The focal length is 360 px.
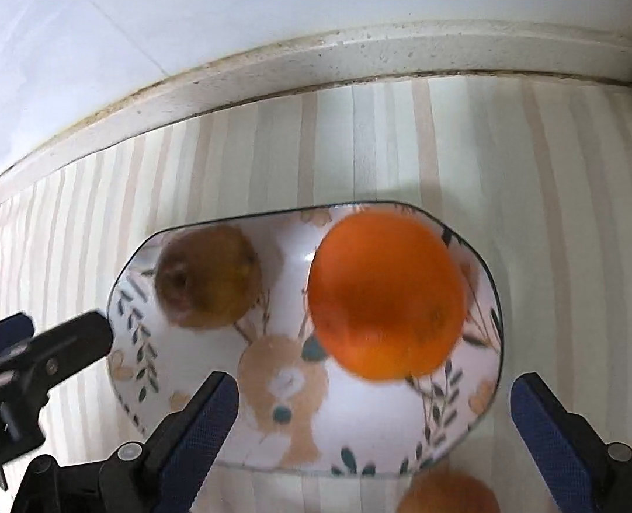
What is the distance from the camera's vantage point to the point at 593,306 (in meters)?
0.178

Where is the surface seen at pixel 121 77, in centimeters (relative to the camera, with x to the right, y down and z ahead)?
(-17.2, -15.2, 25.1)

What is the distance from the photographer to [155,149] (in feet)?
1.002

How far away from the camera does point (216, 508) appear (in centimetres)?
22.3

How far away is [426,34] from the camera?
206 mm

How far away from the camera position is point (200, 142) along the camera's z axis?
289mm

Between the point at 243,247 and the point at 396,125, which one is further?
the point at 396,125

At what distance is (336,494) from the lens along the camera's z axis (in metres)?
0.202

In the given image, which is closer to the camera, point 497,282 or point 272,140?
point 497,282

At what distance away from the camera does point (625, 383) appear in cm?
15.9

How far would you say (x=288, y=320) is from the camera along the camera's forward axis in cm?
22.7

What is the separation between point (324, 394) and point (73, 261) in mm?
293

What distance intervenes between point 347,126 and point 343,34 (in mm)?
69

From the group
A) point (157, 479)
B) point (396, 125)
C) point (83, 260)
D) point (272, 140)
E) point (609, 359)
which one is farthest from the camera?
point (83, 260)

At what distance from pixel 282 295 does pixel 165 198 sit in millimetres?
144

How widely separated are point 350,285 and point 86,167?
354 millimetres

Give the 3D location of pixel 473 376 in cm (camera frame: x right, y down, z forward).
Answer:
(8.4, 6.6, 17.6)

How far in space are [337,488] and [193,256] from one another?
0.170 metres

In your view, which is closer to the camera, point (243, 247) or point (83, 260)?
point (243, 247)

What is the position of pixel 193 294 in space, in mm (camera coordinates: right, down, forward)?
(-67, 20, 187)

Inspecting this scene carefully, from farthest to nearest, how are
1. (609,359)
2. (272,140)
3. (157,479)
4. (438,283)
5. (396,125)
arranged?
1. (272,140)
2. (396,125)
3. (609,359)
4. (438,283)
5. (157,479)

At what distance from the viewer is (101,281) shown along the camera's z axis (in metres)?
0.296

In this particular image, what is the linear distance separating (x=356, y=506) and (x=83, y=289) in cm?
30.6
